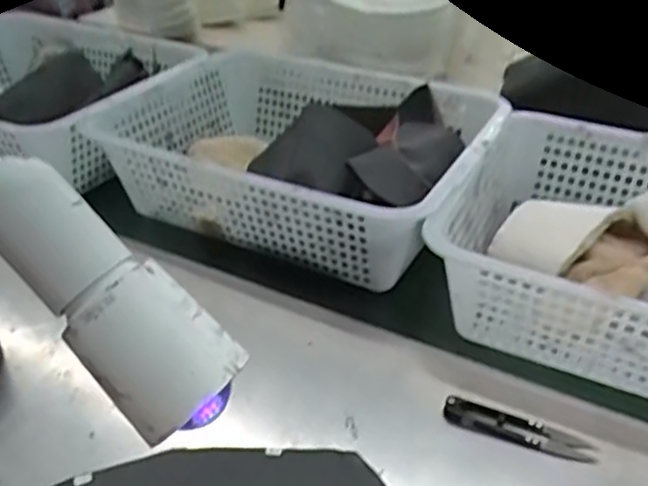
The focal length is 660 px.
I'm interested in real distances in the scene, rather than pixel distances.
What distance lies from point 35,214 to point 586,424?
15.84 inches

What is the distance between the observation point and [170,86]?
801 mm

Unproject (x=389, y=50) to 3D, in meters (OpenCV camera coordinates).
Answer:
(0.095, -0.279, 0.958)

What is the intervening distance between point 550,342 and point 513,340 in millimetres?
30

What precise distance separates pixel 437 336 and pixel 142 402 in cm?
42.1

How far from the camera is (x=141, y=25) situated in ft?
3.793

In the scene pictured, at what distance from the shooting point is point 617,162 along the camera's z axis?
2.327ft

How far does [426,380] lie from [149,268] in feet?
1.032

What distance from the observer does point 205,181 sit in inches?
25.77

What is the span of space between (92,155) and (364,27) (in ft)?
1.429

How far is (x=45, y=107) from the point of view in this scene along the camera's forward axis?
31.10 inches

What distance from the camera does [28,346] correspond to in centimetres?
53.8

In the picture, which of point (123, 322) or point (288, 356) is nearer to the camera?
point (123, 322)

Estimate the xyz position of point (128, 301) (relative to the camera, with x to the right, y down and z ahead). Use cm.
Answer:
(-7.0, 2.1, 23.8)

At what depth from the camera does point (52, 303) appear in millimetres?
241

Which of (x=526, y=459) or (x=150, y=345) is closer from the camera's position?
(x=150, y=345)

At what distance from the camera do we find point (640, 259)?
612 millimetres

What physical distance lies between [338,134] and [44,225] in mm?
502

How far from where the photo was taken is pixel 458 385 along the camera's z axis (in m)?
0.505

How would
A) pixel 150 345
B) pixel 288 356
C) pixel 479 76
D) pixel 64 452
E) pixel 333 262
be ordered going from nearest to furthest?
pixel 150 345 → pixel 64 452 → pixel 288 356 → pixel 333 262 → pixel 479 76

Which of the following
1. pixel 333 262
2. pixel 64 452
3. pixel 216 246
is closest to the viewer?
pixel 64 452

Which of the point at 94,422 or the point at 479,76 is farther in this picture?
the point at 479,76

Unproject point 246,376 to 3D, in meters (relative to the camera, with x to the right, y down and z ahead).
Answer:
(-0.057, 0.097, 0.484)
